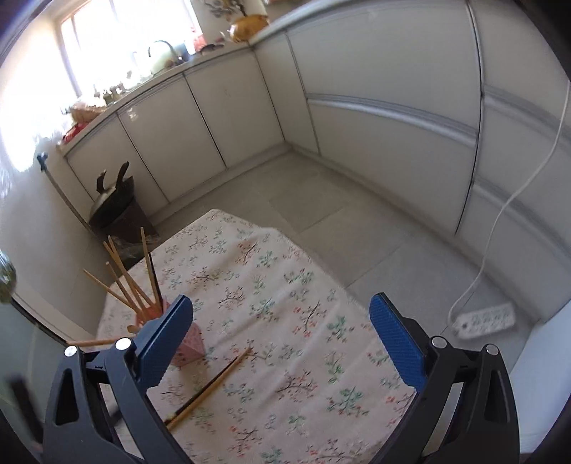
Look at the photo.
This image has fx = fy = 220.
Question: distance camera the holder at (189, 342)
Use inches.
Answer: Approximately 11.6 inches.

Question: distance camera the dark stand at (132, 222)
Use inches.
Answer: Approximately 35.4 inches.

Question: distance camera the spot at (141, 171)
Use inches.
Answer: Approximately 39.1 inches.

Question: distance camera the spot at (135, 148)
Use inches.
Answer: Approximately 35.8 inches.

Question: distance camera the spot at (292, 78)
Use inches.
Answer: Approximately 31.2 inches.

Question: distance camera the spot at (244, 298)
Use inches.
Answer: Approximately 14.9 inches.

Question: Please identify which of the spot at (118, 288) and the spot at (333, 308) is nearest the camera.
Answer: The spot at (333, 308).

